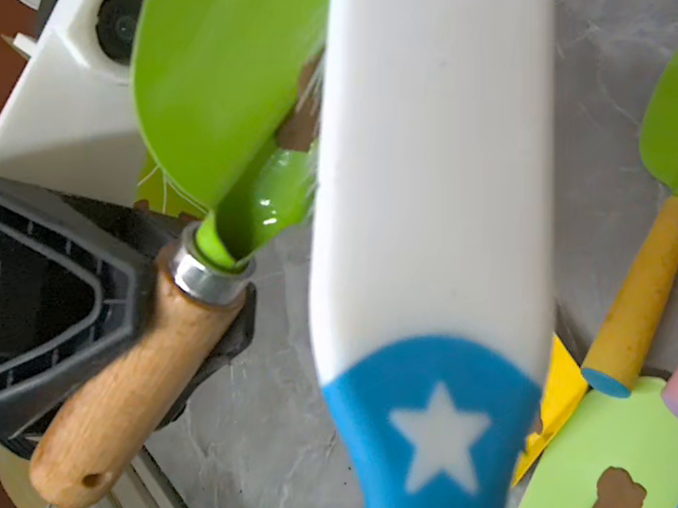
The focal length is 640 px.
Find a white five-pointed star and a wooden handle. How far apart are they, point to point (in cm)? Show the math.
White five-pointed star: pixel (442, 427), depth ≈ 8.0 cm
Wooden handle: pixel (107, 420), depth ≈ 15.7 cm
Offset in the image plane ≈ 8.2 cm
Depth offset = 15.7 − 8.0 = 7.7 cm
Total distance = √(offset in the image plane² + depth offset²) = √(8.2² + 7.7²) = 11.2 cm
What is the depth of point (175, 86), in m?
0.12
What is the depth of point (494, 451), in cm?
8.1
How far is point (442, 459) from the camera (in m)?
0.08
